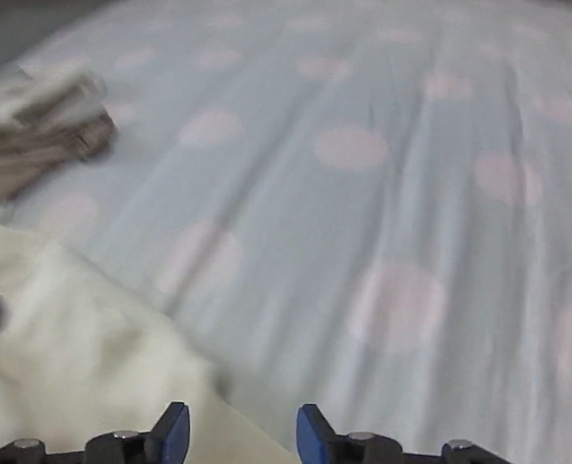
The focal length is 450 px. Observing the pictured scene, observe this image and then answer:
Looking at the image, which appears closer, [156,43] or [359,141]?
[359,141]

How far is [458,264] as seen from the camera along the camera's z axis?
306mm

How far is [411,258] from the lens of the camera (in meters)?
0.31

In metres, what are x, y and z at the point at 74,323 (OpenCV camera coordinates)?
(-0.149, 0.062, 0.291)

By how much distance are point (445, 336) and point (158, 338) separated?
0.18m

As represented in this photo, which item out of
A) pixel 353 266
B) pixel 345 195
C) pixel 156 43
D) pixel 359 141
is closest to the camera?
pixel 353 266

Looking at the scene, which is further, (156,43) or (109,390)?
(156,43)

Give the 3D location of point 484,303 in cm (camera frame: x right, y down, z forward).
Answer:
(13.3, 4.3, 28.0)

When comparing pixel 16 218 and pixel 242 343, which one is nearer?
pixel 242 343

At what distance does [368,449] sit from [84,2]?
221.8 cm

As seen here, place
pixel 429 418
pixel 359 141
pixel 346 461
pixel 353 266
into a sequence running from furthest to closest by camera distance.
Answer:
pixel 359 141
pixel 353 266
pixel 429 418
pixel 346 461

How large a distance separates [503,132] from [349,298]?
0.28m

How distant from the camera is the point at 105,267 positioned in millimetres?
330

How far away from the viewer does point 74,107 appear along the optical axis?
0.55 meters

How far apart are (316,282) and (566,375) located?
179 mm

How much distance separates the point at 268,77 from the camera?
547 mm

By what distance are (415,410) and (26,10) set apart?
6.465ft

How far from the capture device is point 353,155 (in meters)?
0.41

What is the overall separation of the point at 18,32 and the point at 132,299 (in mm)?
1761

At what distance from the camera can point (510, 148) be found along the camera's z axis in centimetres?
40.7

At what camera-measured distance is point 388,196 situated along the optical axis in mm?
362

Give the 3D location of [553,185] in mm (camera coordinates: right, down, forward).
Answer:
(246, -51, 365)

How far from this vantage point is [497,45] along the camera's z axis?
24.34 inches
